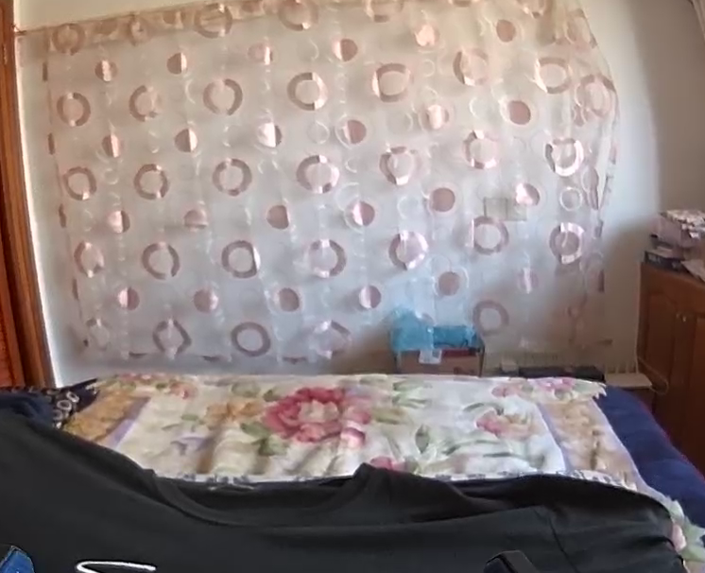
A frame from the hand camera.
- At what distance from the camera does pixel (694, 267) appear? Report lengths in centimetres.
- 176.7 cm.
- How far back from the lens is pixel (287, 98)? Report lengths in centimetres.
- The depth is 211.8 cm.
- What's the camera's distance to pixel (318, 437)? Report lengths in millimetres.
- The camera is 1198 mm from pixel (318, 437).
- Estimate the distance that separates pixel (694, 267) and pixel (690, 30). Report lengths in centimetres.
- Somewhere around 106.6 cm.
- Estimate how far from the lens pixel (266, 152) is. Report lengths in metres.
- 2.152 m, roughly.
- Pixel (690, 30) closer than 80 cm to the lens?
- no
